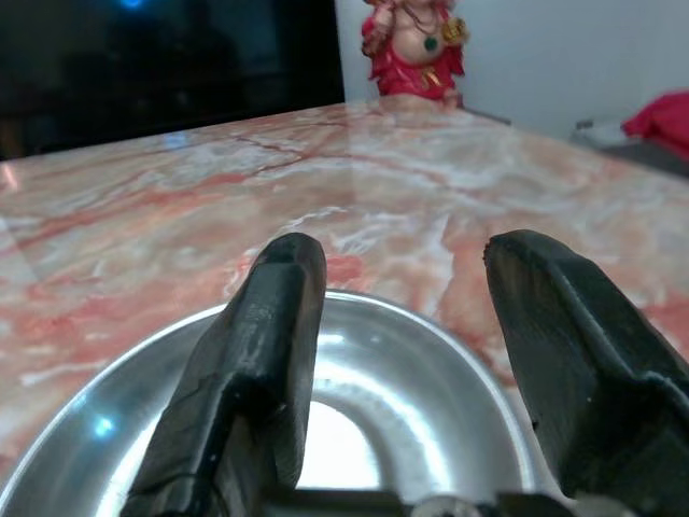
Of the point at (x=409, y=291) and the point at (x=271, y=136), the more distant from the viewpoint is the point at (x=271, y=136).
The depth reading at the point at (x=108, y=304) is 29cm.
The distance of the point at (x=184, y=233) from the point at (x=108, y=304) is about 10cm.
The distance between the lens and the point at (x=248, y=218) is 39cm.
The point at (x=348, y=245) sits 33cm from the camera.
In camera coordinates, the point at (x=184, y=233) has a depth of 38cm.
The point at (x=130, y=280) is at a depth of 32cm.
